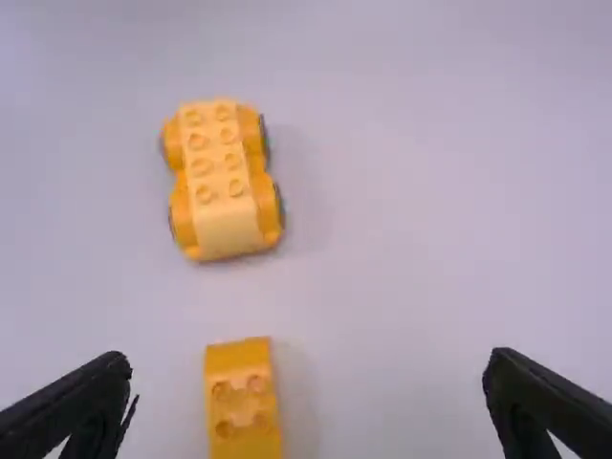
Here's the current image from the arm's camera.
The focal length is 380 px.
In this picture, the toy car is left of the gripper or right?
left
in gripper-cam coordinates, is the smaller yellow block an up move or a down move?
down
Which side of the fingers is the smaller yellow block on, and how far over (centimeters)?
left by 2.9
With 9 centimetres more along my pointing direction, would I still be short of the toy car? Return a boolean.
True
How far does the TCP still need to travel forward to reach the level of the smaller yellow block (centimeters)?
4.3
